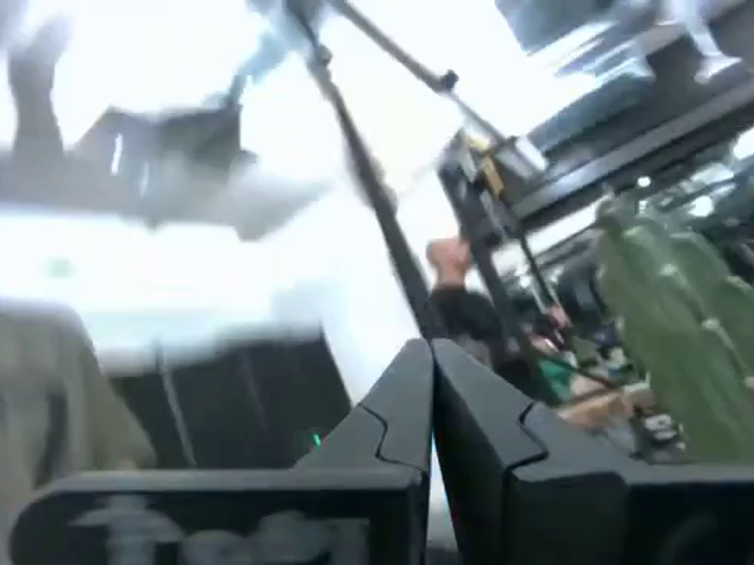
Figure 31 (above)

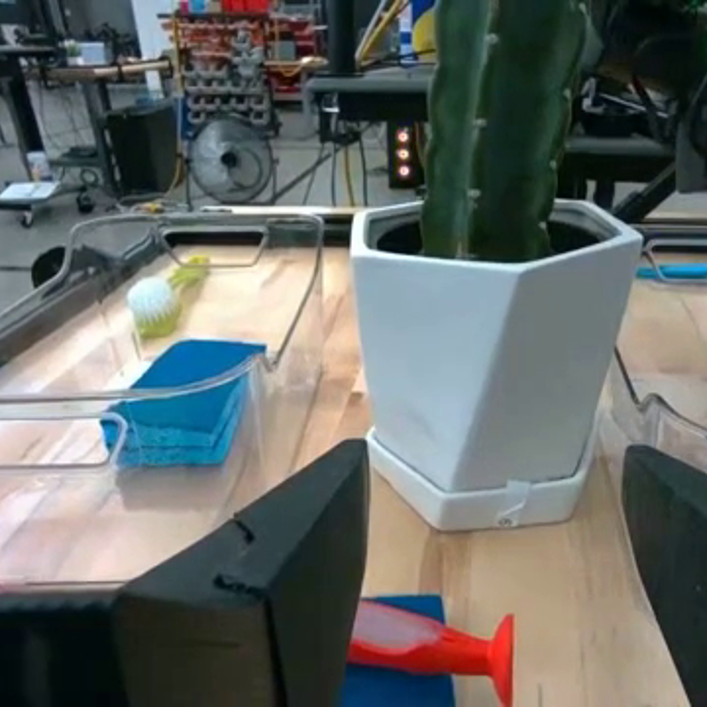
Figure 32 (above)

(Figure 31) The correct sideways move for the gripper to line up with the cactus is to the right.
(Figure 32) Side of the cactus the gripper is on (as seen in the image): left
